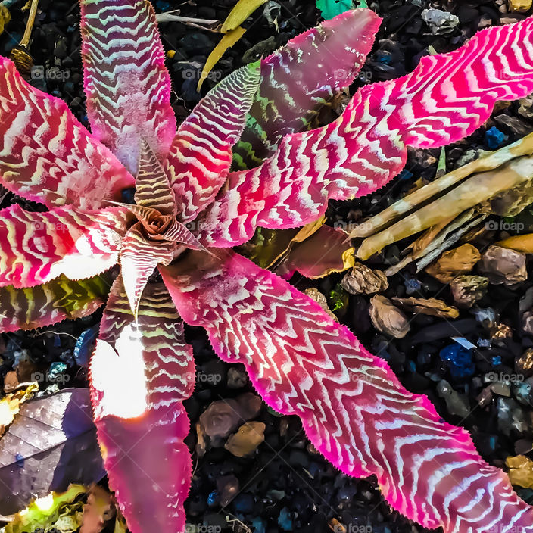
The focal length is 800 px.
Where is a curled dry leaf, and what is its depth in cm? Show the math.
Position in the image: (427, 307)
Edge pixels: (391, 300), (459, 313)
Apparent size = sqrt((459 - 391)^2 + (313 - 300)^2) = 69 px
True size ≈ 2.9 cm
Depth = focal length * true size / apparent size = 800 * 2.9 / 69 = 33.6 cm
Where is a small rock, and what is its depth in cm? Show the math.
Position in the image: (454, 263)
Edge pixels: (430, 275), (478, 250)
Apparent size = sqrt((478 - 430)^2 + (275 - 250)^2) = 54 px
True size ≈ 2.2 cm
Depth = focal length * true size / apparent size = 800 * 2.2 / 54 = 32.6 cm
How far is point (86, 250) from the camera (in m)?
0.297
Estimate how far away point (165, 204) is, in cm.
30.2
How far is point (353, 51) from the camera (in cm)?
30.5
